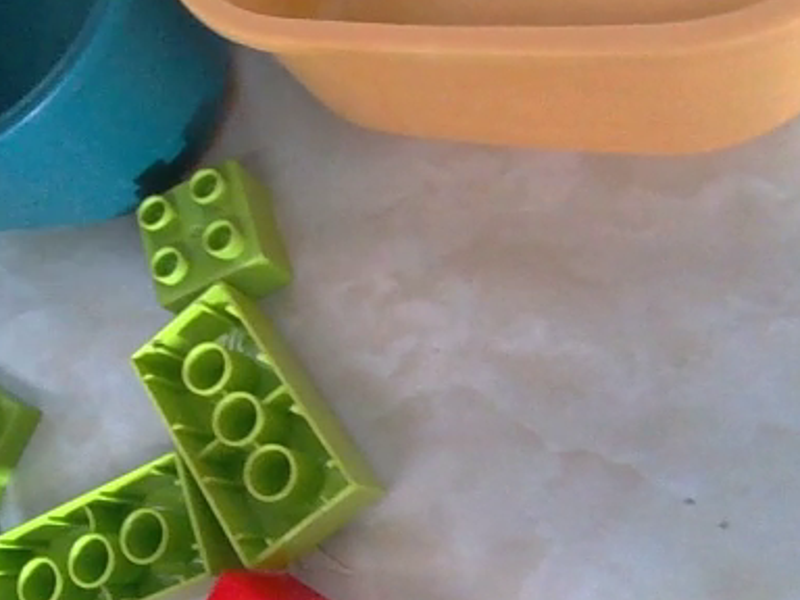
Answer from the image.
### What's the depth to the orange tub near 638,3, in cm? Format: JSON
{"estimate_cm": 20.3}

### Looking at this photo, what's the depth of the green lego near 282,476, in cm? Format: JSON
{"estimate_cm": 19.3}

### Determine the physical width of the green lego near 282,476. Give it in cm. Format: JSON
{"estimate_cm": 3.5}

